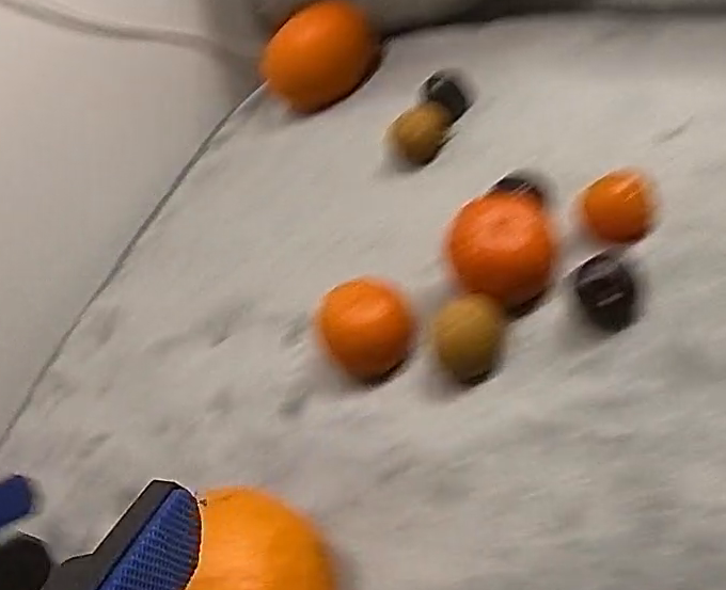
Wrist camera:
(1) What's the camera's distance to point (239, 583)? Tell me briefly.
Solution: From the viewpoint of this photo, point (239, 583) is 16.1 centimetres away.
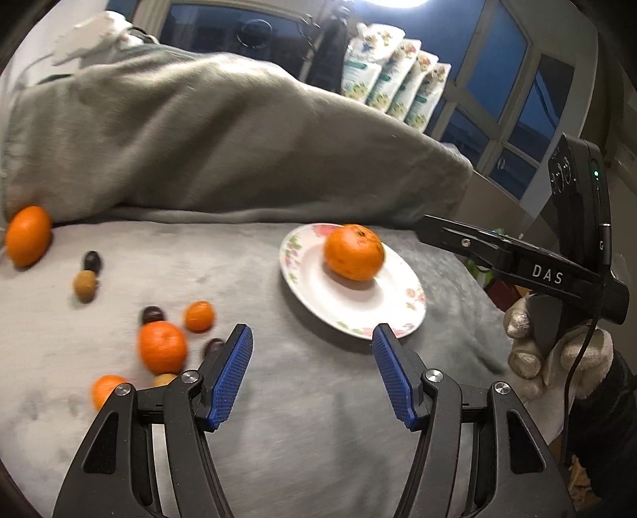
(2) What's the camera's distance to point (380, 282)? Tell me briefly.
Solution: From the viewpoint of this photo, point (380, 282) is 30.9 centimetres away.
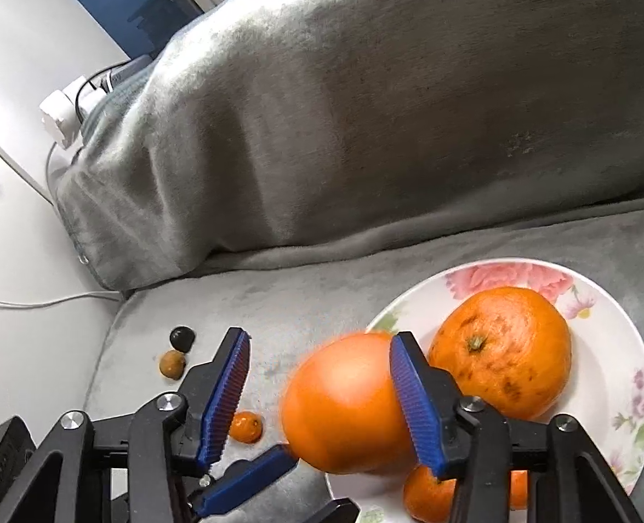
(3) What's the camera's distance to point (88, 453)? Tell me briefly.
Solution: From the viewpoint of this photo, point (88, 453) is 5.4 centimetres away.
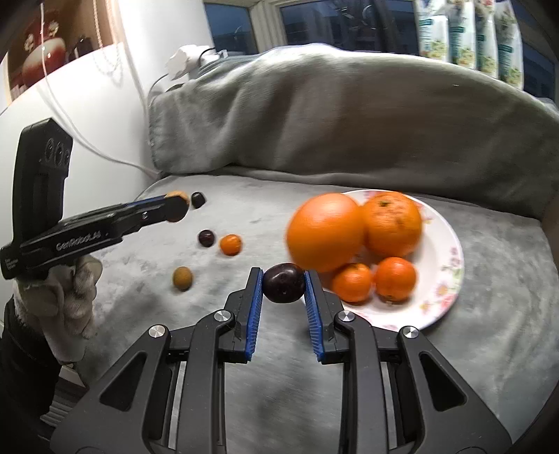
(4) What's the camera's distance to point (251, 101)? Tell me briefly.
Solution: From the viewpoint of this photo, point (251, 101) is 28.0 centimetres away.
